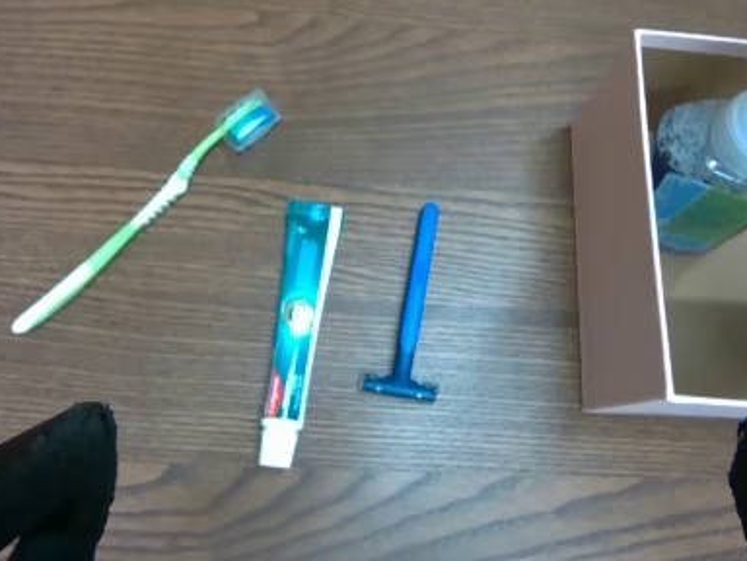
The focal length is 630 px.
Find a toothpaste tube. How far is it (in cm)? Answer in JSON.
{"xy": [316, 219], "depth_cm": 37.1}
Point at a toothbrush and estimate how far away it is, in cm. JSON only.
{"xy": [251, 115], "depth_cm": 38.3}
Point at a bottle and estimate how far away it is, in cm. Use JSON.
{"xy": [734, 145], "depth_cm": 29.2}
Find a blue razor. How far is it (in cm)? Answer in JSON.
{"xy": [397, 384], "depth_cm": 34.1}
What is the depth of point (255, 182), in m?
0.381
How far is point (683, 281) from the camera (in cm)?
39.0
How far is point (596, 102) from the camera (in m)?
0.372
